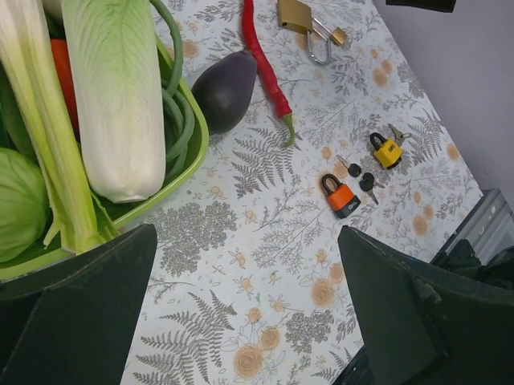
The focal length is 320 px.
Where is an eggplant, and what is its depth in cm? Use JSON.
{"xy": [222, 90], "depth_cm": 38.9}
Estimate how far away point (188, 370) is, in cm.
37.2
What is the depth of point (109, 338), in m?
0.10
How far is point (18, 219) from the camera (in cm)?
26.0
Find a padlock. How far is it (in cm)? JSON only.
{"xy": [343, 202], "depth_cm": 49.7}
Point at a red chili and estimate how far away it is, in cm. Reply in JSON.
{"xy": [270, 83], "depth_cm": 49.2}
